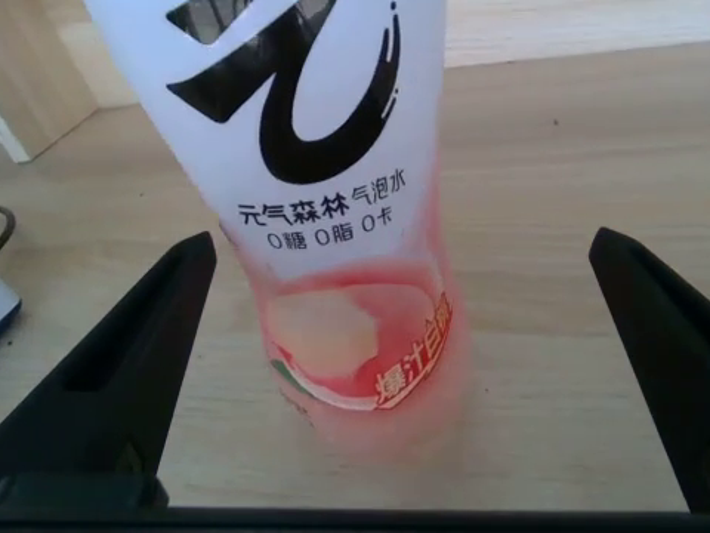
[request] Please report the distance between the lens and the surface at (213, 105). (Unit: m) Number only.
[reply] 0.077
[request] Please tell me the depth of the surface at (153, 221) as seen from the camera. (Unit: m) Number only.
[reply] 0.313
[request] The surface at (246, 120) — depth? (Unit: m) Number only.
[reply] 0.078
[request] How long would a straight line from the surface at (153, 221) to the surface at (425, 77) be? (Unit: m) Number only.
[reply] 0.268
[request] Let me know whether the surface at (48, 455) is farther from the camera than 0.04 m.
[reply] yes
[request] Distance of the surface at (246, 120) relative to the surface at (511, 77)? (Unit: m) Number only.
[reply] 0.338
